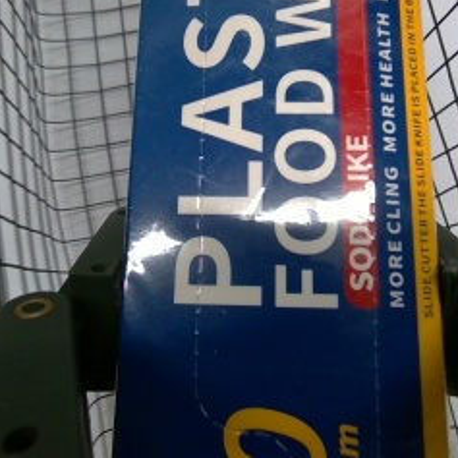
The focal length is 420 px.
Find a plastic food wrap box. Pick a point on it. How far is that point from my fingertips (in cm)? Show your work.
Where the fingertips would meet: at (259, 233), depth ≈ 11.2 cm
Plastic food wrap box: at (283, 366), depth ≈ 7.1 cm
Ahead = object depth - fingertip depth = 7.1 - 11.2 = -4.1 cm
Right of the fingertips ≈ 0.0 cm
Down from the fingertips ≈ 2.2 cm
Total distance = sqrt(ahead^2 + right^2 + down^2) = sqrt((-4.1)^2 + 0.0^2 + 2.2^2) = 4.7 cm
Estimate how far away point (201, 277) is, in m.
0.074
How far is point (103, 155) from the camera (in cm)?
19.7
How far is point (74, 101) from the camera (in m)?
0.201
